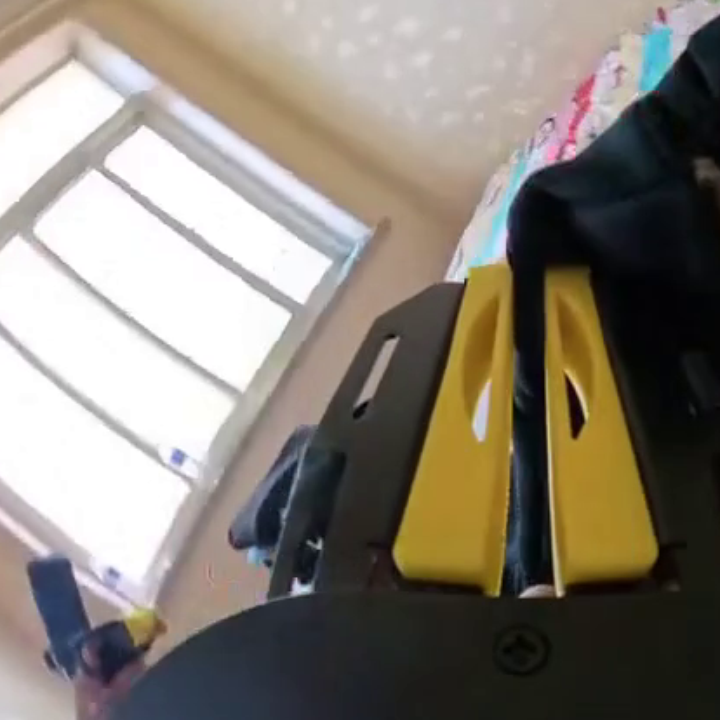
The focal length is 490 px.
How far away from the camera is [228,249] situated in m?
2.51

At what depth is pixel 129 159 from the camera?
279.7 centimetres

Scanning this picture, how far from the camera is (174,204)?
2.58 m

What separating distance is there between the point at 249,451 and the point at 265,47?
183.3 cm

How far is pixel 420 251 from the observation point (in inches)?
91.07

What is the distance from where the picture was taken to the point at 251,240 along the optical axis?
99.11 inches

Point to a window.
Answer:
(86,327)

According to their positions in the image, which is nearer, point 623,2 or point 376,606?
point 376,606

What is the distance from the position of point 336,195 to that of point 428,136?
54.9cm

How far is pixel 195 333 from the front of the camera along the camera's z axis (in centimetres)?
244.9

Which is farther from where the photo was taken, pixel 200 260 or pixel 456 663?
pixel 200 260

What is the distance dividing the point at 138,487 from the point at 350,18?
87.96 inches

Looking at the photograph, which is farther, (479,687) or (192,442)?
(192,442)

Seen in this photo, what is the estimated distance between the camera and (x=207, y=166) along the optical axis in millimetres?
2545

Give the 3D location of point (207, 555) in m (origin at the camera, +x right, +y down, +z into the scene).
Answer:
(-0.656, 0.797, 1.983)

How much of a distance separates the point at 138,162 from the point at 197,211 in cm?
66.9

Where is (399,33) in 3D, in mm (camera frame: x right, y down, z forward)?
(82, -1281, 1687)

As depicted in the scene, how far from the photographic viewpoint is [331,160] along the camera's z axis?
7.775 feet
